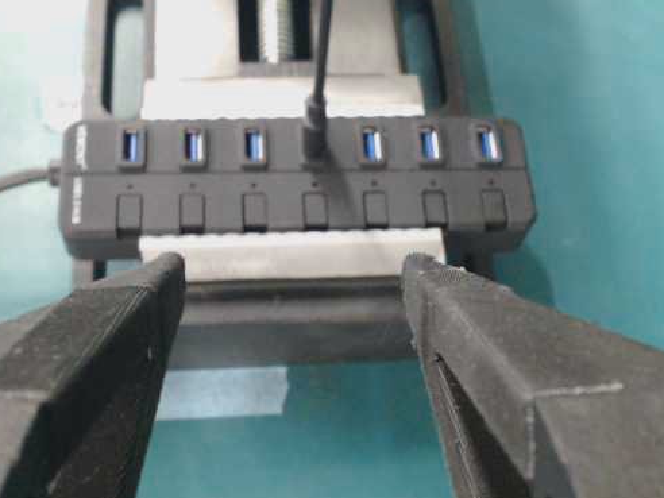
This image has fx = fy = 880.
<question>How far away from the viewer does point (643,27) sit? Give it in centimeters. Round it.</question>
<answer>41 cm</answer>
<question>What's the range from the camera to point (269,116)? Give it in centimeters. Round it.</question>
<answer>31 cm</answer>
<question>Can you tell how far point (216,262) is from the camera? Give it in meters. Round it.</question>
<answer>0.28 m</answer>
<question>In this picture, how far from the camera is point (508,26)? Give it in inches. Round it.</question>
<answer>16 in</answer>
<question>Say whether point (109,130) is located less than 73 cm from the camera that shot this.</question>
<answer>yes</answer>
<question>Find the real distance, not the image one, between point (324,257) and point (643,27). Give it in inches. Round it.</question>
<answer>9 in</answer>
